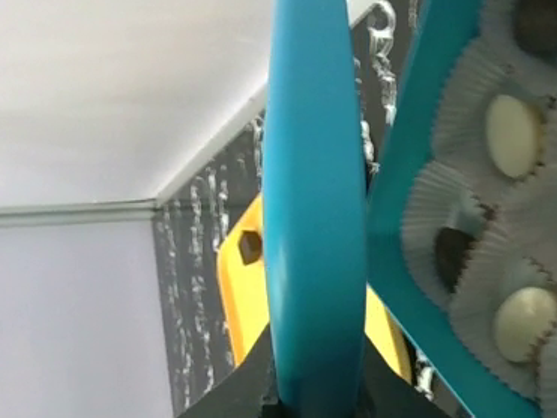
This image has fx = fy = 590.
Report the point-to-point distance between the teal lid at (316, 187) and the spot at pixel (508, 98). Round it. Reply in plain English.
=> 22cm or so.
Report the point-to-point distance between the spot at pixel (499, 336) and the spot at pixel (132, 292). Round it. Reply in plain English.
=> 87cm or so.
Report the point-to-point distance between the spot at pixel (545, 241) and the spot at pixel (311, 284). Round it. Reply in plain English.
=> 21cm or so.
